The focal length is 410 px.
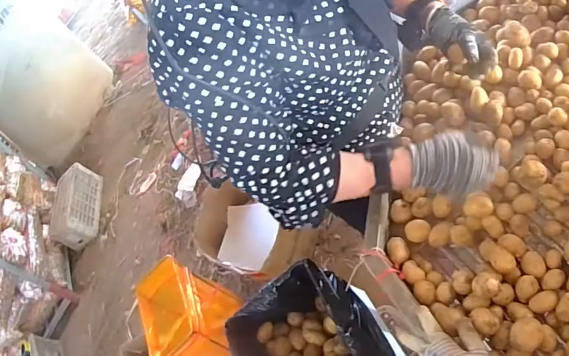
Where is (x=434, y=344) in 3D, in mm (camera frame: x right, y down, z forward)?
(184, 221, 478)

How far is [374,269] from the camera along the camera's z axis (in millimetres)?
620

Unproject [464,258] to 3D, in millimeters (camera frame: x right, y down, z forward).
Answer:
(283, 133, 602)

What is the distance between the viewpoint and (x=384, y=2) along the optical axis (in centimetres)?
49.9

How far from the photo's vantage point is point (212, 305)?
1.41 metres

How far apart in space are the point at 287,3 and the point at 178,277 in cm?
92.9

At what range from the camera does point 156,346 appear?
1126 mm

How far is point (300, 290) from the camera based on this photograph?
2.815ft

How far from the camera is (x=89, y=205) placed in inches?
113.31

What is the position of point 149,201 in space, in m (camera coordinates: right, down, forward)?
(-0.912, 0.147, 2.591)

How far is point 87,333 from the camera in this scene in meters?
2.54

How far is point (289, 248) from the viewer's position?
4.998 feet

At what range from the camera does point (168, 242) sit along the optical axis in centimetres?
224.0
